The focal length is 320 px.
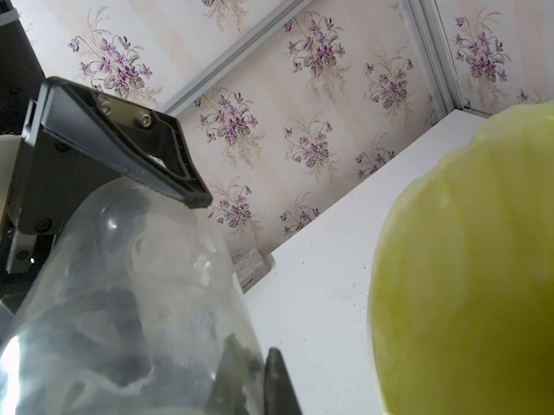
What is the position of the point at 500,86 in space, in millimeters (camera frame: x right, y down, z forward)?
(427, -220, 633)

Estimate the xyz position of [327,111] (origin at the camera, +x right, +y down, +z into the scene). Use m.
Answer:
(0.113, -0.203, 0.714)

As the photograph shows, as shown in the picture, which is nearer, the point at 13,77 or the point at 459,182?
the point at 13,77

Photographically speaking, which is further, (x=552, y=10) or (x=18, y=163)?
(x=552, y=10)

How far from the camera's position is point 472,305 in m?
0.251

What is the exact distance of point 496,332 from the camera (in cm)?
26.9

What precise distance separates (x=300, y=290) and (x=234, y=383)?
1.902 feet

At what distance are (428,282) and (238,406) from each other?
0.191 m

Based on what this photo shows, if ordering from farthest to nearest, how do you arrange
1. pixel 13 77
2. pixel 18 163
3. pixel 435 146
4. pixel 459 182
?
pixel 435 146 → pixel 459 182 → pixel 13 77 → pixel 18 163

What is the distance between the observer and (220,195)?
2.403ft

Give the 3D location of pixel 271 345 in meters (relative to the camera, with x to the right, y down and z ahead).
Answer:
(-0.013, 0.235, 0.601)

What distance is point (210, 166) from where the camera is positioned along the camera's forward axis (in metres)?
0.695

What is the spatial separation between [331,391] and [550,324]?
0.296 meters

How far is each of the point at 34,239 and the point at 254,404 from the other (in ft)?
0.482

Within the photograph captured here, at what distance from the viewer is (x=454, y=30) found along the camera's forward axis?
0.636 m

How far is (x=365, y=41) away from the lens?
2.189ft

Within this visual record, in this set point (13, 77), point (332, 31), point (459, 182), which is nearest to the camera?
point (13, 77)

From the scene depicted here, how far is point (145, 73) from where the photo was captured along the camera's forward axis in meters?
0.577

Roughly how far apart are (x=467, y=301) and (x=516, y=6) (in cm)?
50.1

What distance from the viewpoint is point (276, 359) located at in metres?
0.090

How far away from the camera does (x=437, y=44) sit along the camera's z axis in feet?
2.232

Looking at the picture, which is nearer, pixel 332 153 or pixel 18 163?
pixel 18 163

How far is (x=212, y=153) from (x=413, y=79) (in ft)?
1.589
